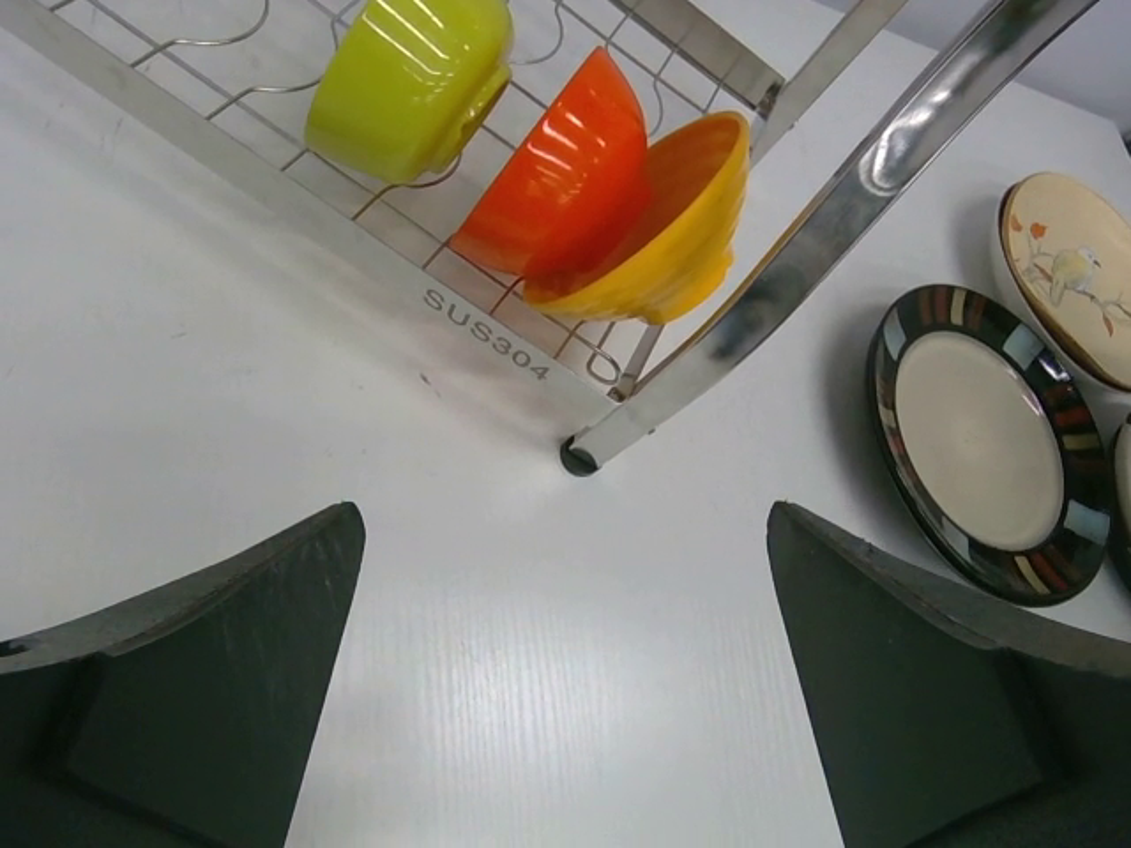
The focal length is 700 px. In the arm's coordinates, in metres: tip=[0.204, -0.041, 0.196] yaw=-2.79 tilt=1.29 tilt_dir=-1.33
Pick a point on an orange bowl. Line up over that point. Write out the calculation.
Orange bowl: at (568, 195)
Spot straight below the gripper: (391, 646)
Gap right in the picture ≈ 0.034 m
Gap up in the picture ≈ 0.161 m
Picture right, in the arm's axes = (cos(yaw), sin(yaw)) = (cos(-2.79), sin(-2.79)) = (-0.939, -0.344)
Picture up, in the arm's axes = (-sin(yaw), cos(yaw)) = (0.344, -0.939)
Move = gap right × picture right + gap up × picture up = 0.034 × (-0.939, -0.344) + 0.161 × (0.344, -0.939) = (0.023, -0.163) m
Goal = tip + move = (0.204, -0.041) + (0.023, -0.163) = (0.227, -0.204) m
Distance to move = √(0.023² + (-0.163)²) = 0.165 m
Already lined up (within 0.02 m)? 0.165 ≥ 0.02, so no
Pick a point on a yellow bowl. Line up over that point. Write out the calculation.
Yellow bowl: at (674, 260)
Spot straight below the gripper: (391, 646)
Gap right in the picture ≈ 0.074 m
Gap up in the picture ≈ 0.134 m
Picture right, in the arm's axes = (cos(yaw), sin(yaw)) = (cos(-2.79), sin(-2.79)) = (-0.939, -0.344)
Picture up, in the arm's axes = (-sin(yaw), cos(yaw)) = (0.344, -0.939)
Move = gap right × picture right + gap up × picture up = 0.074 × (-0.939, -0.344) + 0.134 × (0.344, -0.939) = (-0.023, -0.151) m
Goal = tip + move = (0.204, -0.041) + (-0.023, -0.151) = (0.181, -0.192) m
Distance to move = √((-0.023)² + (-0.151)²) = 0.153 m
Already lined up (within 0.02 m)? 0.153 ≥ 0.02, so no
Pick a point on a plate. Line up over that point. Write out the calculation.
Plate: at (992, 446)
Spot straight below the gripper: (391, 646)
Gap right in the picture ≈ 0.388 m
Gap up in the picture ≈ 0.147 m
Picture right, in the arm's axes = (cos(yaw), sin(yaw)) = (cos(-2.79), sin(-2.79)) = (-0.939, -0.344)
Picture up, in the arm's axes = (-sin(yaw), cos(yaw)) = (0.344, -0.939)
Move = gap right × picture right + gap up × picture up = 0.388 × (-0.939, -0.344) + 0.147 × (0.344, -0.939) = (-0.314, -0.272) m
Goal = tip + move = (0.204, -0.041) + (-0.314, -0.272) = (-0.110, -0.313) m
Distance to move = √((-0.314)² + (-0.272)²) = 0.415 m
Already lined up (within 0.02 m)? 0.415 ≥ 0.02, so no
